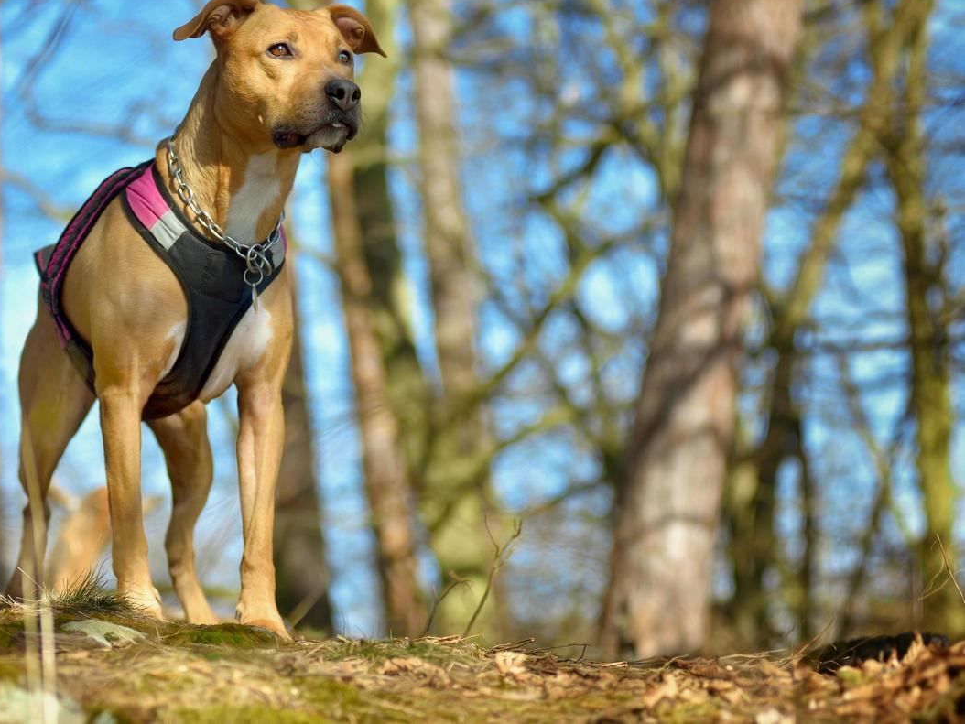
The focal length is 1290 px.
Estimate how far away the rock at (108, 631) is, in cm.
366.4
